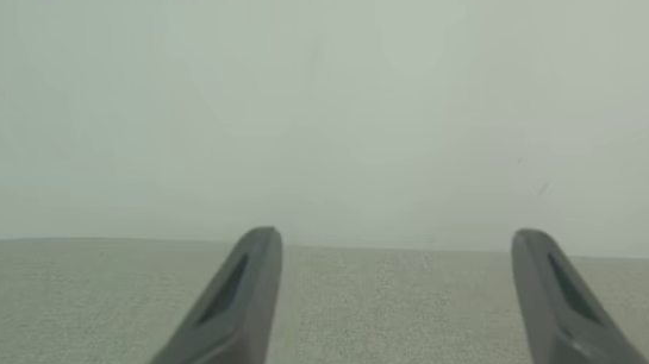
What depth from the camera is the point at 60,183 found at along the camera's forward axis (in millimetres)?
654

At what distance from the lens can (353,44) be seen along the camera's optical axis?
0.595 metres

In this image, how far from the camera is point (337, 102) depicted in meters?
0.616

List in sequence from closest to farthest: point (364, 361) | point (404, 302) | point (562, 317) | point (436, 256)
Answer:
point (562, 317)
point (364, 361)
point (404, 302)
point (436, 256)

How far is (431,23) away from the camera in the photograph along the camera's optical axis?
586 mm

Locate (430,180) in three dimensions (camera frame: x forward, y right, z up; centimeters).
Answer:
(64.5, 11.8, 0.2)

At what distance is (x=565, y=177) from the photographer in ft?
2.106

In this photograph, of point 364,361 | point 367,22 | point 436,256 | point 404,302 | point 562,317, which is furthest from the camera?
point 367,22

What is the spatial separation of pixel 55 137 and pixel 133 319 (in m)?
0.331

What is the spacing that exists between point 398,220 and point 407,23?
21.8cm

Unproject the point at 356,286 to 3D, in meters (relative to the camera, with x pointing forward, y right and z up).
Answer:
(0.419, 0.023, -0.075)

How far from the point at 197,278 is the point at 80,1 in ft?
1.078

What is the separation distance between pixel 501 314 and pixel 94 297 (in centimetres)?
27.6

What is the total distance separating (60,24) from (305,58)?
0.244 metres

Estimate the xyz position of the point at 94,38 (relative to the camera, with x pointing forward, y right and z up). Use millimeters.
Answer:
(601, -228, 143)

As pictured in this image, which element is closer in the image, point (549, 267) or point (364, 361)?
point (549, 267)

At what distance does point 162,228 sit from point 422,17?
0.365m

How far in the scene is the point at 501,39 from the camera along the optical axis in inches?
23.24

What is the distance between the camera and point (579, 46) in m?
0.591

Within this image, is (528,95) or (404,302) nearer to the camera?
(404,302)

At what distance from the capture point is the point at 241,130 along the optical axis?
629 millimetres

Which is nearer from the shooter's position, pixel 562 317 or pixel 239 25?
pixel 562 317

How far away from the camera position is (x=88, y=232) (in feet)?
2.208
